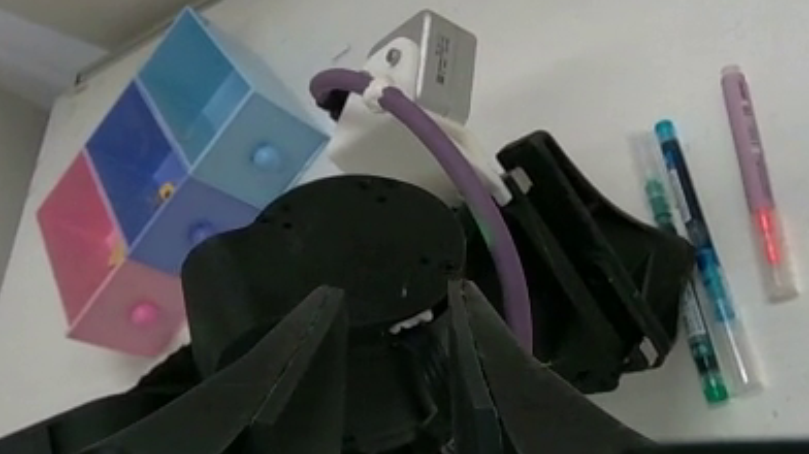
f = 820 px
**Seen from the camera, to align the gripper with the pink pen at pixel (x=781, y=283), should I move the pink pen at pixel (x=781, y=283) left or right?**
Left.

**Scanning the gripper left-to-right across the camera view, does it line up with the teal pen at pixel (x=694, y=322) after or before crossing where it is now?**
After.

